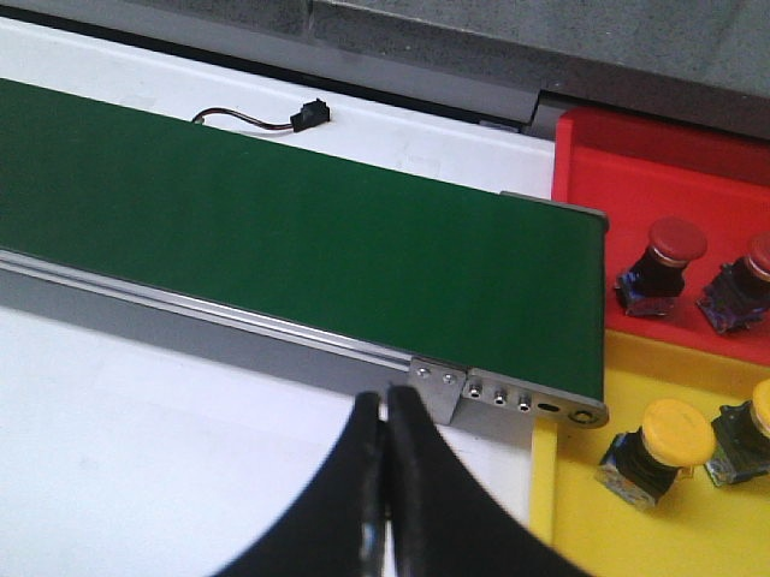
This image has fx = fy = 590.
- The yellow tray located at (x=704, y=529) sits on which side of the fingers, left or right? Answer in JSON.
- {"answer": "right"}
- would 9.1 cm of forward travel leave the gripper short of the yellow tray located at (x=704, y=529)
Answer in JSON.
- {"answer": true}
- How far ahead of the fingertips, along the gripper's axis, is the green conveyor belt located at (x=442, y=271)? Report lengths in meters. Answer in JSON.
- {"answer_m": 0.258}
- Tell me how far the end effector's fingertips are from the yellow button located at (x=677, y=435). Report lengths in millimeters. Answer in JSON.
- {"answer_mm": 254}
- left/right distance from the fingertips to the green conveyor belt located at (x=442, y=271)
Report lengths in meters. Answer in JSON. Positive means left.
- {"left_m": -0.034}
